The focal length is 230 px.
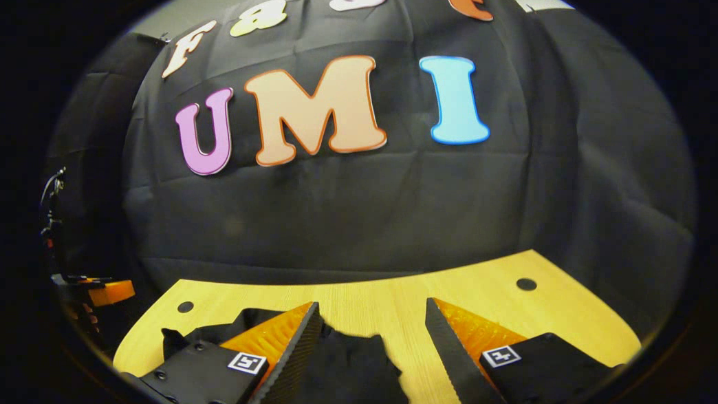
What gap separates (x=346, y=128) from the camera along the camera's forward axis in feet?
1.794

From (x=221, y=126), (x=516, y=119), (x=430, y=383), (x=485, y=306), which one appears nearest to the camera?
(x=430, y=383)

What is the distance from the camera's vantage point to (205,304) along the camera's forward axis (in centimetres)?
41.9

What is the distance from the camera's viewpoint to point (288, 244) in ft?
2.048

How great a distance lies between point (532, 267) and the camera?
0.429 meters

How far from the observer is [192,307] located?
398mm

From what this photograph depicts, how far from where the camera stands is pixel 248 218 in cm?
61.8

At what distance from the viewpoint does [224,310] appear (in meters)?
0.407

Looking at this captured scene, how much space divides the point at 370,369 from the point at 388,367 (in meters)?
0.027

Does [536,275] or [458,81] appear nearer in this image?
[536,275]

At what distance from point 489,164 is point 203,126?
2.791 feet

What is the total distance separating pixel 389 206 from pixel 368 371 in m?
0.431

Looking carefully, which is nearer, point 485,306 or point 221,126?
point 485,306

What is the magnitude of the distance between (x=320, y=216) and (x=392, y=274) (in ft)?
0.904

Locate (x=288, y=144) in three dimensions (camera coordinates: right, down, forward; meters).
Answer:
(-0.185, -0.176, 0.568)

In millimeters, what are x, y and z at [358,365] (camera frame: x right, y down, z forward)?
(-2, 265, 247)

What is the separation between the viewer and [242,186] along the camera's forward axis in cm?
59.9

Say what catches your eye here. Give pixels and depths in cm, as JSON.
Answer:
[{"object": "black garment", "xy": [341, 392], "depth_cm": 19.1}]
